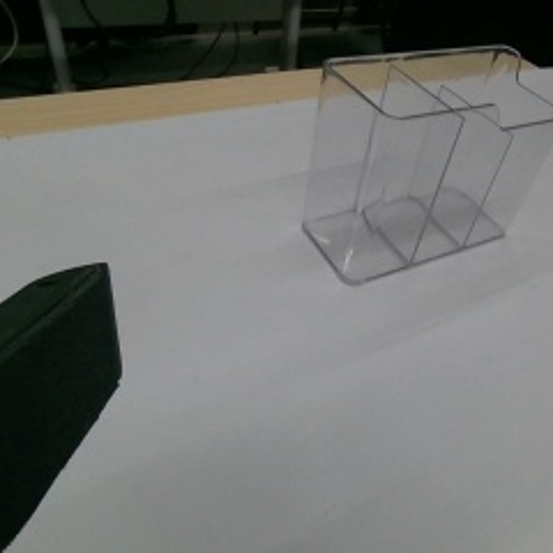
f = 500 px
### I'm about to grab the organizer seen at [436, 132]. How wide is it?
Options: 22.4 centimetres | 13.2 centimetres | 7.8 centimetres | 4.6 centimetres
13.2 centimetres

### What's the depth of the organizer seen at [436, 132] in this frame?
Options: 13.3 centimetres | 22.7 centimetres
22.7 centimetres

